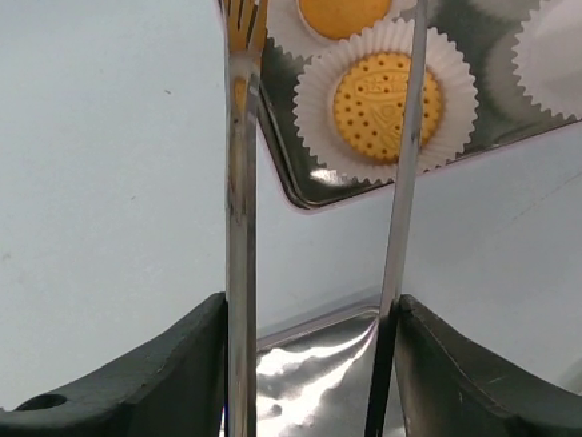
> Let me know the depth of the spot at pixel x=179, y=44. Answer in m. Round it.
0.26 m.
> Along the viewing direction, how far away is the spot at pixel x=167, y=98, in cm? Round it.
26 cm.
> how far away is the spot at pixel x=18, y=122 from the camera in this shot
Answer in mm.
274 mm.
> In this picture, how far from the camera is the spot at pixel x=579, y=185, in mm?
241 mm.
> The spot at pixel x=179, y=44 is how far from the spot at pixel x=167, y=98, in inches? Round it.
1 in.
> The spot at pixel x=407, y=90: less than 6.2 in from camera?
No.
